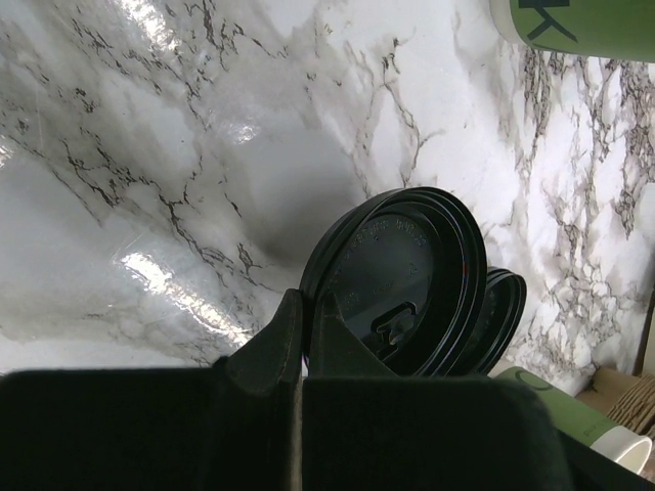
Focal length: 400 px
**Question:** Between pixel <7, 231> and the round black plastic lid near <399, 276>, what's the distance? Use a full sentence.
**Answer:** The distance of pixel <7, 231> from the round black plastic lid near <399, 276> is about 0.147 m.

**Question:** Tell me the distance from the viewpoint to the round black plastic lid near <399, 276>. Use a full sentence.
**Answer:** The z-distance from the camera to the round black plastic lid near <399, 276> is 0.167 m.

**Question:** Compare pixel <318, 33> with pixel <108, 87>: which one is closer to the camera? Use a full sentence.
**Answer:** Looking at pixel <318, 33> and pixel <108, 87>, what sits nearer the lens is pixel <108, 87>.

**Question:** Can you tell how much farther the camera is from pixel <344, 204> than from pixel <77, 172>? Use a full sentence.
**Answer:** Depth-wise, pixel <344, 204> exceeds pixel <77, 172> by 0.063 m.

